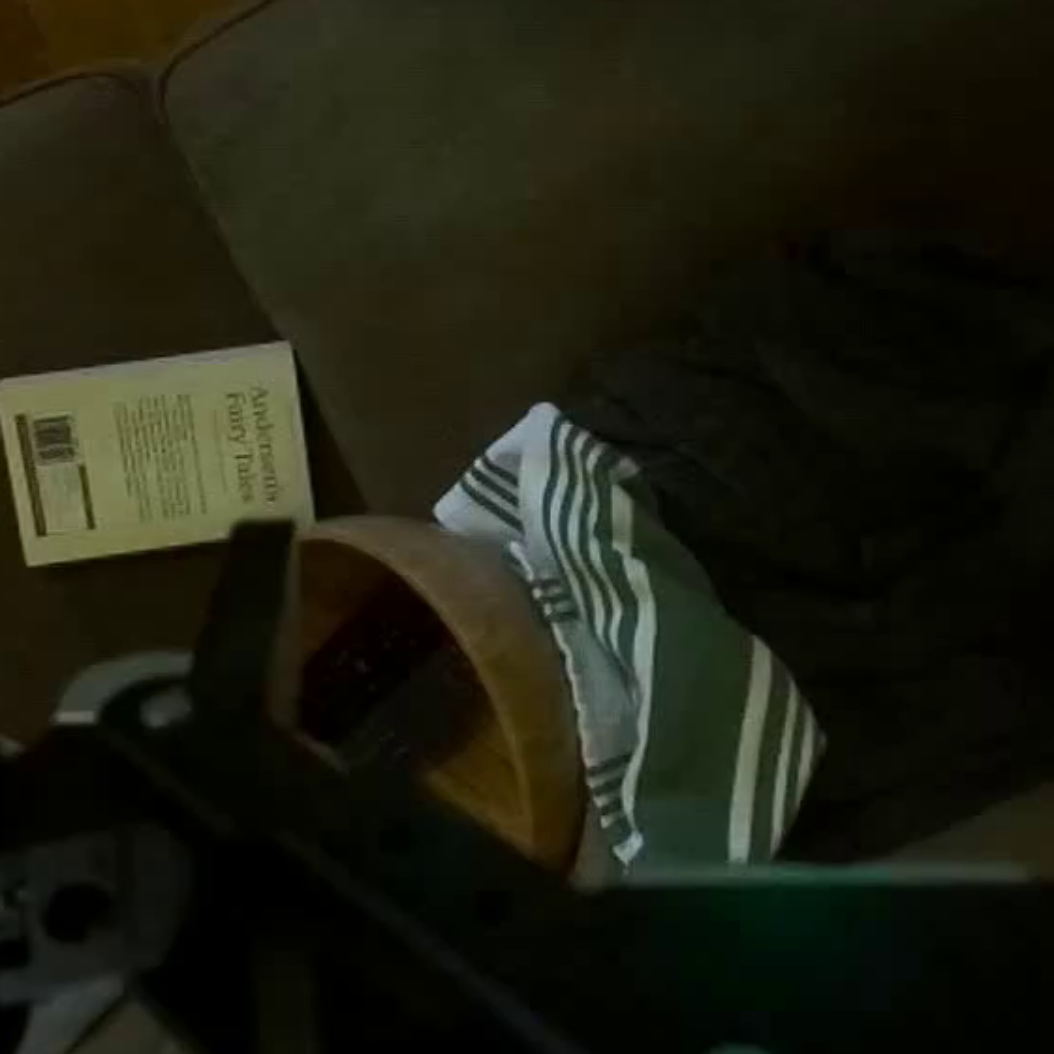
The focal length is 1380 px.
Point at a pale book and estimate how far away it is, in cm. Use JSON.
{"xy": [156, 457], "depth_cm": 92.9}
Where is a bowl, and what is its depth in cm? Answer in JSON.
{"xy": [506, 637], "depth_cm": 76.2}
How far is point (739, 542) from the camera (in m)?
0.788
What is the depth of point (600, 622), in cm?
79.5
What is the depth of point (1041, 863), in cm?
77.8
